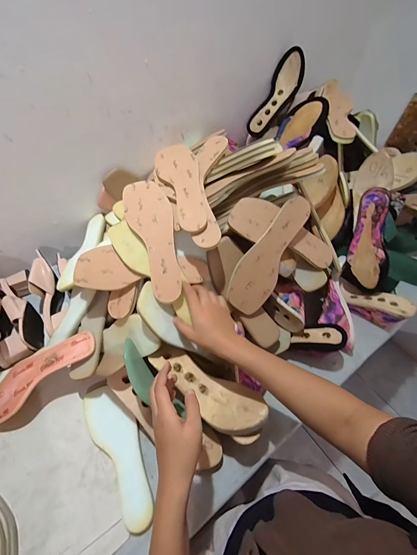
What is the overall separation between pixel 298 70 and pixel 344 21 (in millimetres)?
293

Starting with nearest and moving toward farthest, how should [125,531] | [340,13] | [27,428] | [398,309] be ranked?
[125,531]
[27,428]
[398,309]
[340,13]

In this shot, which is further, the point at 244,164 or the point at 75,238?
the point at 75,238

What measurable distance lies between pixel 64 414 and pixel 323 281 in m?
0.59

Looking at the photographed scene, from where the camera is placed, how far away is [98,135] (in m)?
0.59

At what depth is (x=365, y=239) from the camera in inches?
23.41

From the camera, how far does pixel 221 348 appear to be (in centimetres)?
42.2

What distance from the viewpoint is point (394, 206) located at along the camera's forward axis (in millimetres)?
707

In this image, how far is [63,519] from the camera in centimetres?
43.1

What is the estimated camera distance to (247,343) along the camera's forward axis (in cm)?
42.7

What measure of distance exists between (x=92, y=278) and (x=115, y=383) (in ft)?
0.65

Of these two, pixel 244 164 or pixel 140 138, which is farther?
pixel 140 138

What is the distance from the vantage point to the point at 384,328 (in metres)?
0.64

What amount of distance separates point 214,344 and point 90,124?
0.53m

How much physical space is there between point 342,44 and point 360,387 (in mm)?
1332

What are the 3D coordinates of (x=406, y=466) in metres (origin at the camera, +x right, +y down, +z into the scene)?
(0.188, 0.180, 0.250)

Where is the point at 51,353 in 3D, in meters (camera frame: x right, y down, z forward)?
(-0.300, 0.145, 0.502)

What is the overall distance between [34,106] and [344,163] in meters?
0.72

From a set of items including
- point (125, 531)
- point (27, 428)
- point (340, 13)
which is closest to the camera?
point (125, 531)

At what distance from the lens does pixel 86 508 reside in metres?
0.44

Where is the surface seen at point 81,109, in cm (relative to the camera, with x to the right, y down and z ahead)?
(-26.2, -34.6, 54.3)

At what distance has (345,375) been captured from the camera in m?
0.58

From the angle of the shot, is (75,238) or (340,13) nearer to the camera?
(75,238)
